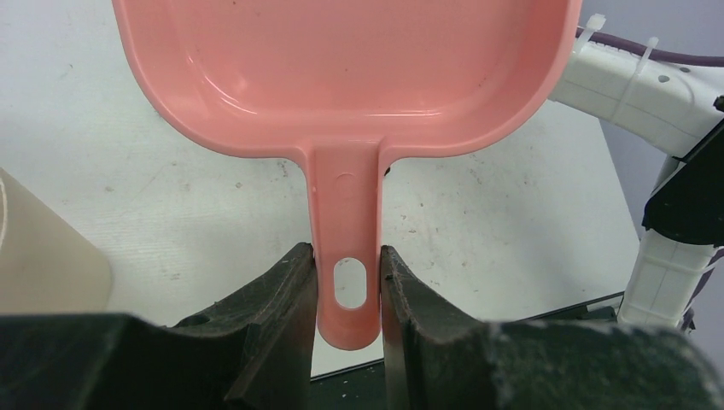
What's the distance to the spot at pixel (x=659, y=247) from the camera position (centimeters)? 35.6 centimeters
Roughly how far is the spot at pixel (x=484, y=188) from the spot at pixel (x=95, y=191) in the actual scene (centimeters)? 53.0 centimeters
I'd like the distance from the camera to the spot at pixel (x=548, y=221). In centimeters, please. 63.4 centimeters
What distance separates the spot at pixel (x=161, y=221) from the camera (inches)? 16.3 inches
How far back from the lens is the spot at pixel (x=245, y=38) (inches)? 5.3 inches
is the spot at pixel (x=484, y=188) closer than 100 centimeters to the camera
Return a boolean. true
